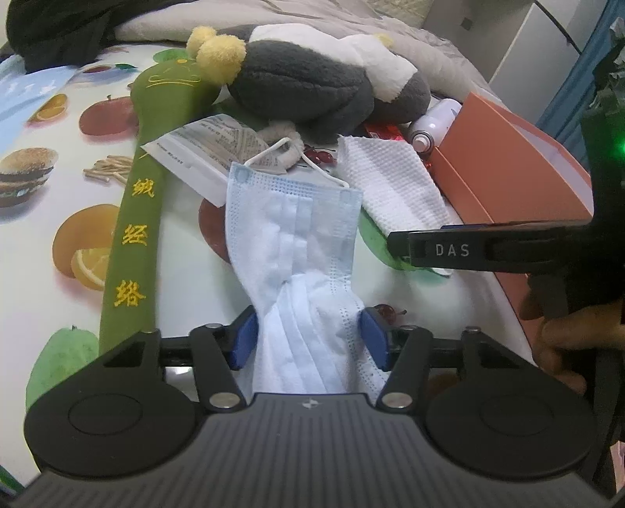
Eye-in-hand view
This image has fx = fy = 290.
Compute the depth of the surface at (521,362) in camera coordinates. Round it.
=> 7 cm
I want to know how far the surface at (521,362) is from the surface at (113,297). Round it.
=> 17 cm
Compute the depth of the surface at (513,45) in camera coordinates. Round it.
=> 118 cm
